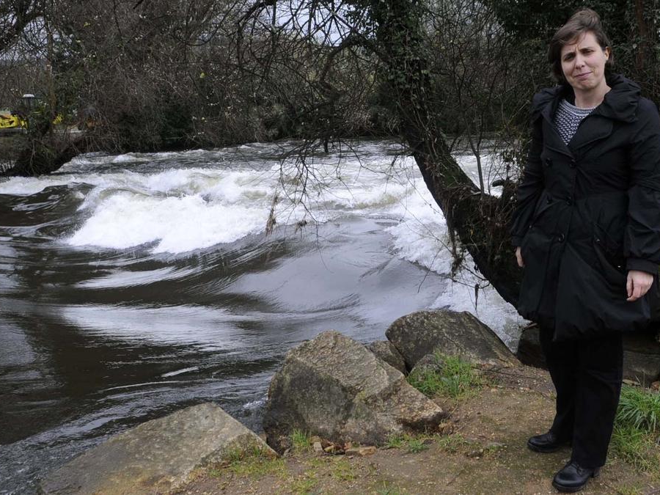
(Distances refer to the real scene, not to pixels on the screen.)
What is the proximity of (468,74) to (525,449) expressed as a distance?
5349 mm

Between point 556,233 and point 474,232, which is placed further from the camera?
point 474,232

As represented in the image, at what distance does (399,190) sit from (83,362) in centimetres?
952

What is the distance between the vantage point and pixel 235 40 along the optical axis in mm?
7859

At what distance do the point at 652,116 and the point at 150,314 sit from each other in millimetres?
6992

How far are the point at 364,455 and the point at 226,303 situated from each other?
223 inches

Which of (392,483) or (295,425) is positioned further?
(295,425)

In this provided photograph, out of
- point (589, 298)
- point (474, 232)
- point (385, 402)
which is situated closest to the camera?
point (589, 298)

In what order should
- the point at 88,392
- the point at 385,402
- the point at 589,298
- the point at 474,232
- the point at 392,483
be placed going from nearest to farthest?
the point at 589,298, the point at 392,483, the point at 385,402, the point at 88,392, the point at 474,232

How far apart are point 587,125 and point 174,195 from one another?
50.5ft

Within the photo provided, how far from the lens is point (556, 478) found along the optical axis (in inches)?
125

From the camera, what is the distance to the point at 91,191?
17421 millimetres

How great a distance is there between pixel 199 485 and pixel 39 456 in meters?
1.79

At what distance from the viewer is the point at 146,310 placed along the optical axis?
8895 mm

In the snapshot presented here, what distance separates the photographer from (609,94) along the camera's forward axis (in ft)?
9.49

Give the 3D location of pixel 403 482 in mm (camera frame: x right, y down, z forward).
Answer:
(361, 1149, 3480)

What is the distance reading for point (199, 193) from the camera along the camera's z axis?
1747 centimetres

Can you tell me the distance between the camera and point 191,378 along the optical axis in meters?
6.59

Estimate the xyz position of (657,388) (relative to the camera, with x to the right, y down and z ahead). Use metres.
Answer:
(2.39, 1.03, 5.20)

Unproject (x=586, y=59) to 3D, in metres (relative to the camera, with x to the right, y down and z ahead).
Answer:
(1.04, -0.77, 2.90)

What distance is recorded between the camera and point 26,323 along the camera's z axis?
8104mm

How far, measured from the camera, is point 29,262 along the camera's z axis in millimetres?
11351
